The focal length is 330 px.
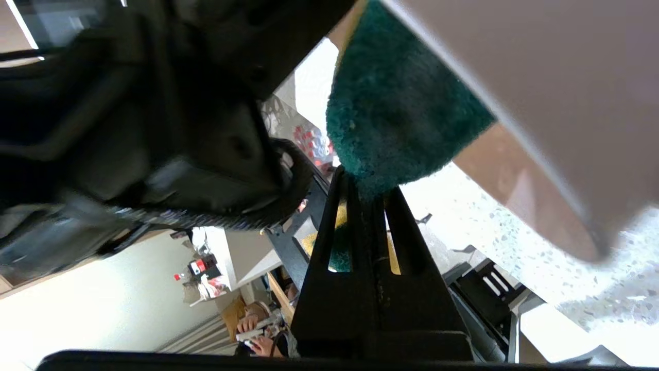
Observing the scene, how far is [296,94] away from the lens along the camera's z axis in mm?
384

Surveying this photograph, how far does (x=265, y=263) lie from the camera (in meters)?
1.729

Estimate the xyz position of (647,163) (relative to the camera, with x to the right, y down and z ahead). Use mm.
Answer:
(149, -10, 152)

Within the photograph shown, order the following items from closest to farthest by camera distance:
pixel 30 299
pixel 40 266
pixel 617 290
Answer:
pixel 40 266 < pixel 617 290 < pixel 30 299

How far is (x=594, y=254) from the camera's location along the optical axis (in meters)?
0.185

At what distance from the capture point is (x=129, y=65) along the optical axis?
109 mm

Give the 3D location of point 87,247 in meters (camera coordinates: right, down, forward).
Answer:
(-0.118, 0.030, 0.160)

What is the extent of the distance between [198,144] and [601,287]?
0.228 metres

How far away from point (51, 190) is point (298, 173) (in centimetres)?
9.8

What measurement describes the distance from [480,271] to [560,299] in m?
0.677

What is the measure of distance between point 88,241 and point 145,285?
4057 millimetres

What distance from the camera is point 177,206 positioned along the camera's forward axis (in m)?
0.126

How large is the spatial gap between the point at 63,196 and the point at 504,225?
24.7 centimetres

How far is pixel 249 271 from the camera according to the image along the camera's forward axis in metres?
1.660

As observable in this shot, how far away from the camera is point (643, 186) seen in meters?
0.157

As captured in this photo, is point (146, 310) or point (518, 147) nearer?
point (518, 147)

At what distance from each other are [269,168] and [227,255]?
1.514 metres

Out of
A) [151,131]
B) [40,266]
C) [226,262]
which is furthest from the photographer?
[226,262]

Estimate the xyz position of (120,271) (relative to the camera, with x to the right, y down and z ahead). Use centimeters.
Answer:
(-213.9, 89.1, 338.2)

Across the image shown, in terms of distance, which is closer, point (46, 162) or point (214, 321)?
point (46, 162)

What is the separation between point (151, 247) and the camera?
3.467m

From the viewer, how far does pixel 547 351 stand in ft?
3.138

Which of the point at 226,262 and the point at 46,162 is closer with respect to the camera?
the point at 46,162
